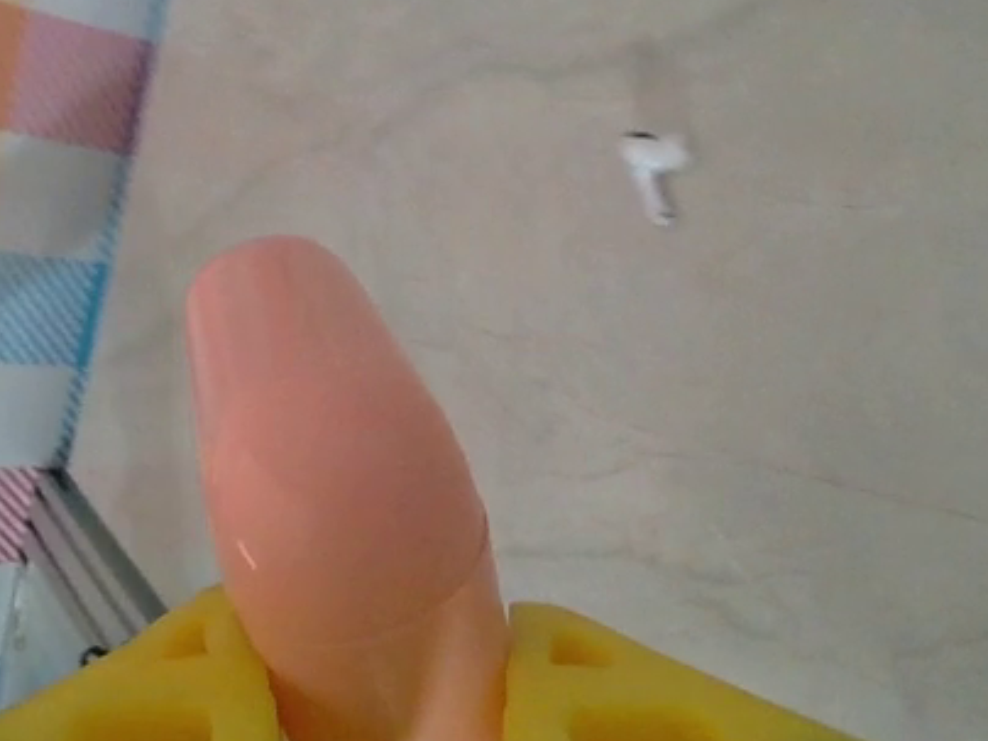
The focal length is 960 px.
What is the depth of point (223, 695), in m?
0.072
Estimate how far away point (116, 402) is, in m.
0.668
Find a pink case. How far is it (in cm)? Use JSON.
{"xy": [331, 465], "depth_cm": 7.6}
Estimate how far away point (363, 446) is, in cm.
7.7
